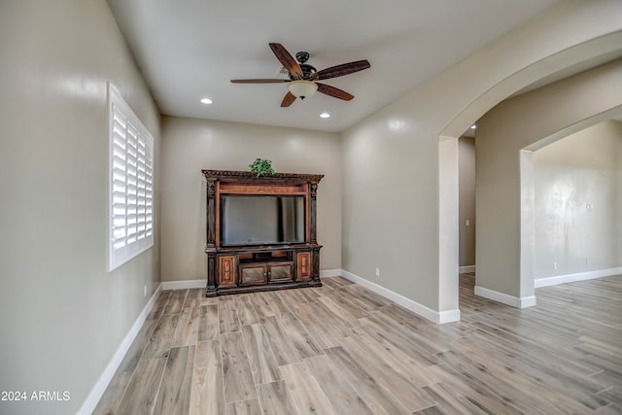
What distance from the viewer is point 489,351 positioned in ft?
8.57

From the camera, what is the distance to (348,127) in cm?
534

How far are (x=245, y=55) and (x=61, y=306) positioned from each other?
256 cm

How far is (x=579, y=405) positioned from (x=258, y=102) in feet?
14.6

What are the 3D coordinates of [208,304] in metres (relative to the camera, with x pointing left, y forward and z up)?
(1.47, 3.92, -1.39)

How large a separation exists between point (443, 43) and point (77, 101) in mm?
2979

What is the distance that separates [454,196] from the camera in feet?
11.0

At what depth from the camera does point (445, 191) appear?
10.8 ft

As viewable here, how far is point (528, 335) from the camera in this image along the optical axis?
9.64ft

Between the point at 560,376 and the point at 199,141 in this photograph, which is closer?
the point at 560,376

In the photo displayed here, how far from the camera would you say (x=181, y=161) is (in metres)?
4.72

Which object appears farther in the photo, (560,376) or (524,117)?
(524,117)

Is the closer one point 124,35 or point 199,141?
point 124,35

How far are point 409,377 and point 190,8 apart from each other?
11.2 feet

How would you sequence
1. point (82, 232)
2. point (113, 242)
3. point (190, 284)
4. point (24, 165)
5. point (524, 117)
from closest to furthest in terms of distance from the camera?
point (24, 165), point (82, 232), point (113, 242), point (524, 117), point (190, 284)

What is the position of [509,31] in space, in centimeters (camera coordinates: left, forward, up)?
(-175, 241, 155)

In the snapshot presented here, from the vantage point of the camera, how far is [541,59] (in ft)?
7.23

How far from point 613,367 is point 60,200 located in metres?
4.28

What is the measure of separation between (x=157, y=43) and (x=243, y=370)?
3.07 metres

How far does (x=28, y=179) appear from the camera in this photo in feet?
3.98

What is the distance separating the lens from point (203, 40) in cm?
254

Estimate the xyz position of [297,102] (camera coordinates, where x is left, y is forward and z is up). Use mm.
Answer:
(191, 3986, 1529)

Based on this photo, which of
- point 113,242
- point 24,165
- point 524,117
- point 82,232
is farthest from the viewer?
point 524,117
